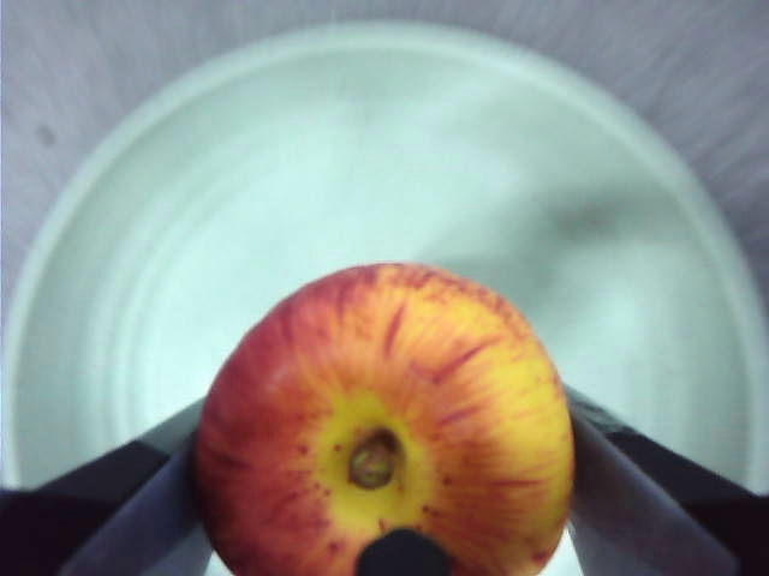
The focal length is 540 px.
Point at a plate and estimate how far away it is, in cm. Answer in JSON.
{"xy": [361, 156], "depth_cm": 18.1}
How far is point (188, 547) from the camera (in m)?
0.099
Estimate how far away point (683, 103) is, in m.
0.174
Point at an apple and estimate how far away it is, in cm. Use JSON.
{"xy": [385, 420], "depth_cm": 8.8}
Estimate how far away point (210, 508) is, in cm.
9.3
